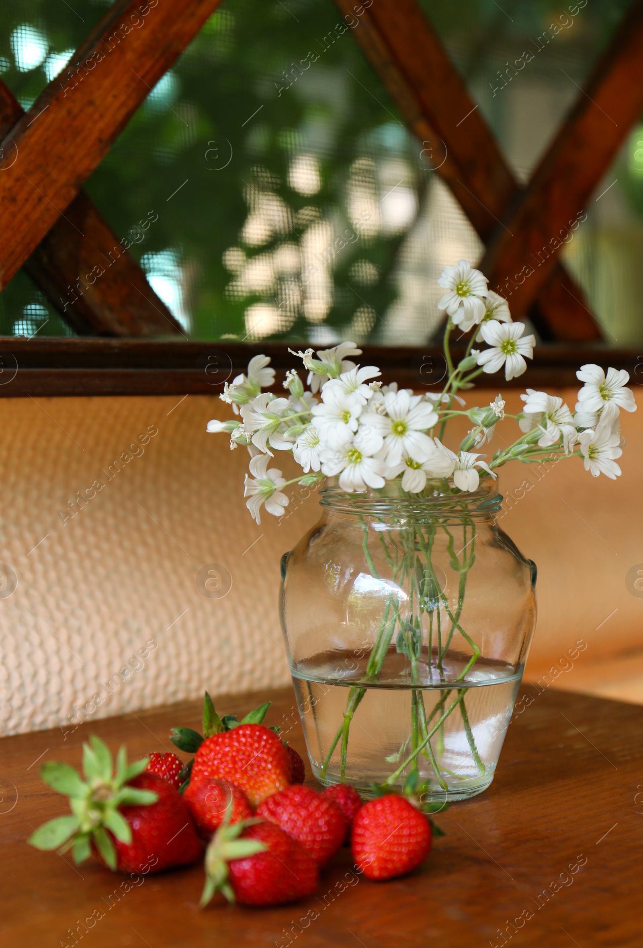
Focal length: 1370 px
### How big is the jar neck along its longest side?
0.07 m

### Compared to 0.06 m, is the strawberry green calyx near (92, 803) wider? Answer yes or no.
no

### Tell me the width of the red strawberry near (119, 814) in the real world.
0.03 m

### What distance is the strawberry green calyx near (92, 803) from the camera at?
0.43 m

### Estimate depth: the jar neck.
0.51 m

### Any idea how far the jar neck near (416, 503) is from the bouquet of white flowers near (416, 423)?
0.05 m

